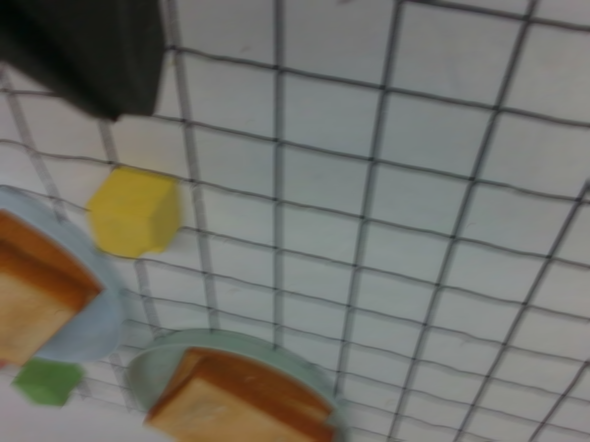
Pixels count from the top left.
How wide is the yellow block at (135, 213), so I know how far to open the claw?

57 millimeters, roughly.

